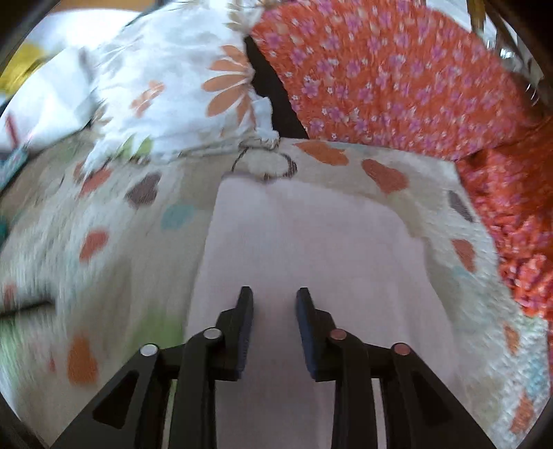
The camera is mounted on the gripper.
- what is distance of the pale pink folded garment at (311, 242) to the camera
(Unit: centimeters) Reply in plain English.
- From the lens, the pale pink folded garment at (311, 242) is about 18.5 centimeters away.
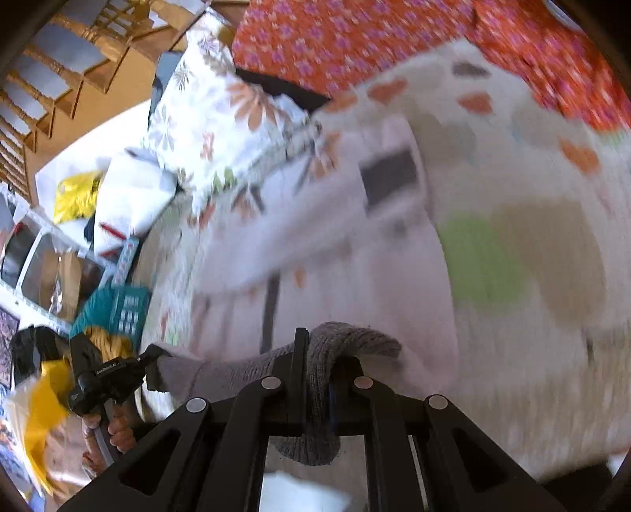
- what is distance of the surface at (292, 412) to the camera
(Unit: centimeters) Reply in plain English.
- From the lens, the surface at (292, 412) is about 6.7 centimeters away.
